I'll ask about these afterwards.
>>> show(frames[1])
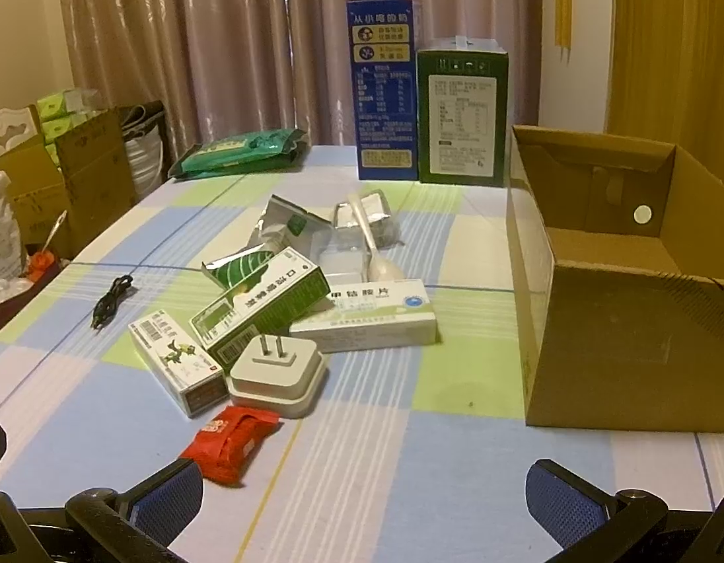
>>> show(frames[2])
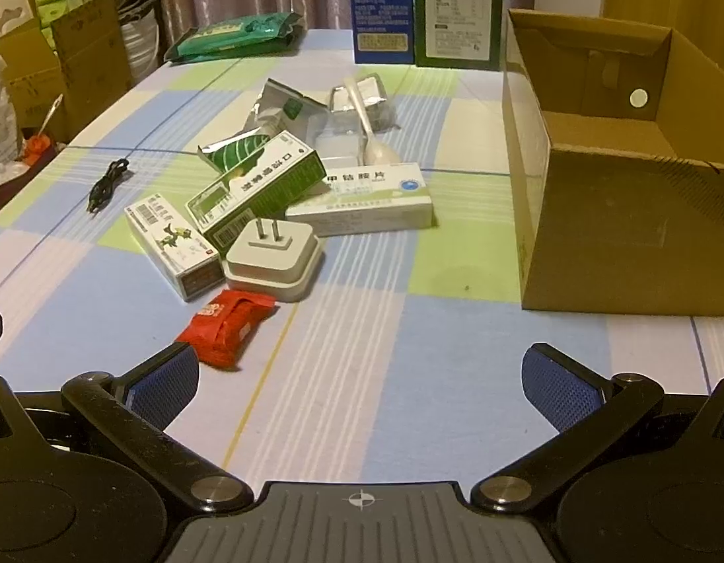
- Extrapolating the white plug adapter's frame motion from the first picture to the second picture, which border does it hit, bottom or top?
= top
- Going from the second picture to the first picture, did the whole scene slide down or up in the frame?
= down
